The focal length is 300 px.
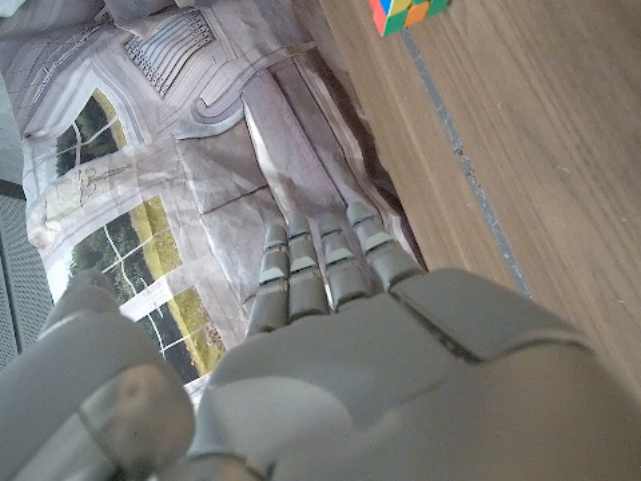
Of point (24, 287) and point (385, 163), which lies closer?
point (385, 163)

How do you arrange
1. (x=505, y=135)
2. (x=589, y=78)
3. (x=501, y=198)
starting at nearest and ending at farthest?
(x=589, y=78), (x=505, y=135), (x=501, y=198)

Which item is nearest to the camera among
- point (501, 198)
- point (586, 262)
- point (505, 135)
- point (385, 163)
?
point (586, 262)

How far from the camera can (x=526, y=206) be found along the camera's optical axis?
0.860 feet

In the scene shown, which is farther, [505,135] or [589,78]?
[505,135]

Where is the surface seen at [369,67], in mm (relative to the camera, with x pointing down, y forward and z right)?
(-253, 498, 73)

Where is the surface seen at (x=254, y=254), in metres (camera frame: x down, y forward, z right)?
(0.025, 0.556, -0.129)

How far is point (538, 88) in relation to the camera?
213mm

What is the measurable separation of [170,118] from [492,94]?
0.63 m

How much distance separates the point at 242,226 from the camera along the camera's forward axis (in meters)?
0.55

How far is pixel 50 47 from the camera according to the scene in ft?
2.15

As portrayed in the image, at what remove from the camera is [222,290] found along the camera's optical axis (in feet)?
1.80

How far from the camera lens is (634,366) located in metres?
0.22

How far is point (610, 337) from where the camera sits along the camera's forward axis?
22.9 centimetres

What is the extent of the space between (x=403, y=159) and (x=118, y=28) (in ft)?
2.20

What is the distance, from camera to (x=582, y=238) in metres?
0.22

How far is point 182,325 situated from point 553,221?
1.751 feet

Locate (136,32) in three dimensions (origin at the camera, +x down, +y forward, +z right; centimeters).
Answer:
(-41.4, 60.8, -40.0)

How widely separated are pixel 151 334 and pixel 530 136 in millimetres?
619

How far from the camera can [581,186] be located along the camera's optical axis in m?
0.21

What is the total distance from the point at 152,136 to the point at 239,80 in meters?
0.24

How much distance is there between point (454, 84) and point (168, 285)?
0.51 metres

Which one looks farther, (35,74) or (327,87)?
(35,74)
